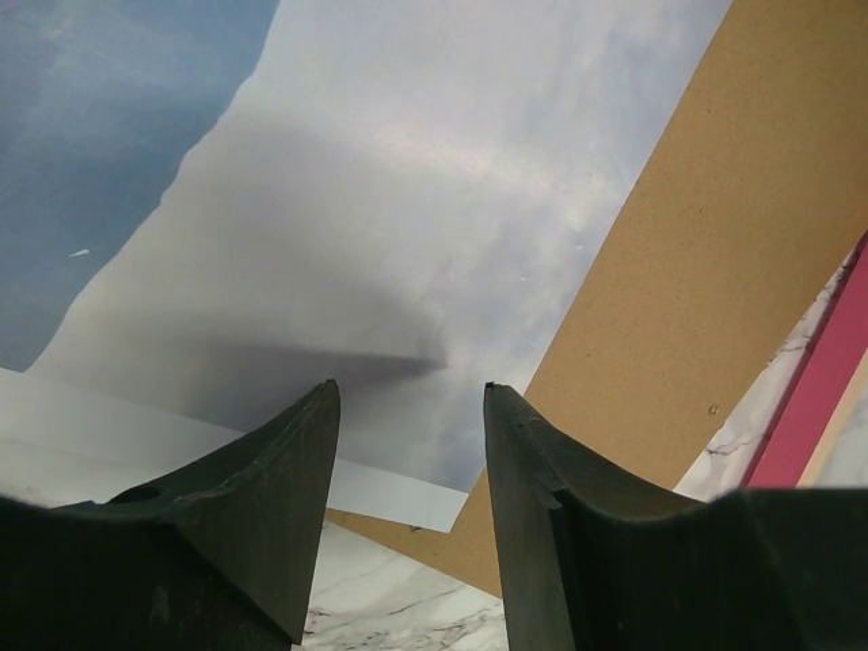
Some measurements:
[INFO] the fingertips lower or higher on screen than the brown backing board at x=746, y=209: Lower
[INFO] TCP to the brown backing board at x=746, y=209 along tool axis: 8.5 cm
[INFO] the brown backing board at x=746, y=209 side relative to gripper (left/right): Right
